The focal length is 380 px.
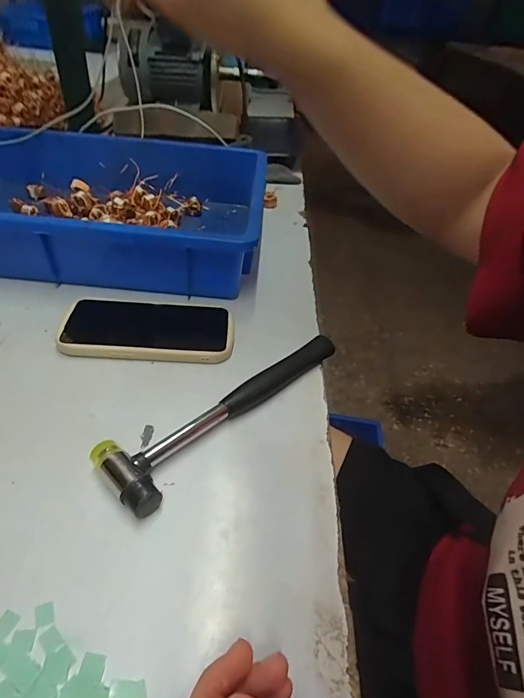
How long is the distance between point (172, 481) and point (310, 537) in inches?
4.10

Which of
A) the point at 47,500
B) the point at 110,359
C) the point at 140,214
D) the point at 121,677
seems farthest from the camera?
the point at 140,214

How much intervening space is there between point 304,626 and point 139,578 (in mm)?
102

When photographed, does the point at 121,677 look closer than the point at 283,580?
Yes

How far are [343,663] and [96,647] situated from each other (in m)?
0.135

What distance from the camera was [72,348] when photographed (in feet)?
1.121

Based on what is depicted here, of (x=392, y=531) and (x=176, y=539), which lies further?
(x=392, y=531)

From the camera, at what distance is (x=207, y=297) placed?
0.443 m

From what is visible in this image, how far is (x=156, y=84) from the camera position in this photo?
0.674m

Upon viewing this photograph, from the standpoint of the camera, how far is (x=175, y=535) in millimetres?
228

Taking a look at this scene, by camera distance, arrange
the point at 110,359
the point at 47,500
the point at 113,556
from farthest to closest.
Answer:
the point at 110,359 > the point at 47,500 > the point at 113,556

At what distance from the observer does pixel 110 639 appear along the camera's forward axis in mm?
181

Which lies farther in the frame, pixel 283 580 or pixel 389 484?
pixel 389 484

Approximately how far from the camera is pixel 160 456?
10.17 inches

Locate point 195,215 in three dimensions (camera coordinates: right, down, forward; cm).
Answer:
(-10.4, -19.4, 59.6)

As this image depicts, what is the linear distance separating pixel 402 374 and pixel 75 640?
1439 mm

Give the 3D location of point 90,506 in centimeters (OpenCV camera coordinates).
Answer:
(-11.8, 10.9, 23.6)

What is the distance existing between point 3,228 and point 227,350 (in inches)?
9.92

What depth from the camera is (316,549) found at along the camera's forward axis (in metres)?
0.235

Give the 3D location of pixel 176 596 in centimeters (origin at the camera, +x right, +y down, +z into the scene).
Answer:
(-5.1, 14.8, 20.2)

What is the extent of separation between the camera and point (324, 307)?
1779 mm

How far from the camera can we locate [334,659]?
0.188m

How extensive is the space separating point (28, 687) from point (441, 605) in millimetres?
317
